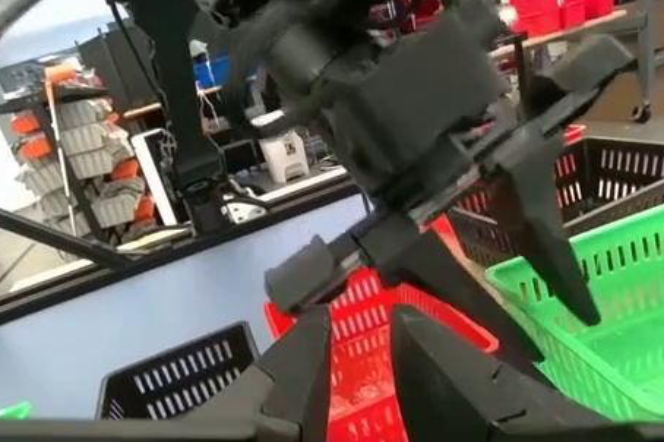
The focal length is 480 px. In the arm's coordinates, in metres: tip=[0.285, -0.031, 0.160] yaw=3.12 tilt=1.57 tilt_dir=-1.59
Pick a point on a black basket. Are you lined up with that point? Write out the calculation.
Black basket: at (152, 391)
Where the gripper would land if lowered vertically: below the image
Gap right in the image ~ -0.168 m
Gap up in the image ~ 0.184 m
Image right, in the arm's axes = (cos(yaw), sin(yaw)) = (cos(3.12), sin(3.12)) = (-1.000, 0.022)
Image up, in the arm's axes = (-sin(yaw), cos(yaw)) = (-0.022, -1.000)
Move = gap right * image right + gap up * image up = -0.168 * (-1.000, 0.022) + 0.184 * (-0.022, -1.000) = (0.164, -0.188) m
Target = tip + move = (0.285, -0.031) + (0.164, -0.188) = (0.449, -0.219) m
Length of the move = sqrt(0.164**2 + (-0.188)**2) = 0.249 m
Lined up (within 0.02 m)? 0.249 >= 0.02, so no
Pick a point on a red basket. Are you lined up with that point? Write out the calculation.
Red basket: at (366, 436)
Where the gripper would land if lowered vertically: below the image
Gap right in the image ~ -0.019 m
Gap up in the image ~ 0.099 m
Image right, in the arm's axes = (cos(yaw), sin(yaw)) = (cos(3.12), sin(3.12)) = (-1.000, 0.022)
Image up, in the arm's axes = (-sin(yaw), cos(yaw)) = (-0.022, -1.000)
Move = gap right * image right + gap up * image up = -0.019 * (-1.000, 0.022) + 0.099 * (-0.022, -1.000) = (0.017, -0.099) m
Target = tip + move = (0.285, -0.031) + (0.017, -0.099) = (0.302, -0.130) m
Length of the move = sqrt(0.017**2 + (-0.099)**2) = 0.100 m
Lined up (within 0.02 m)? 0.100 >= 0.02, so no
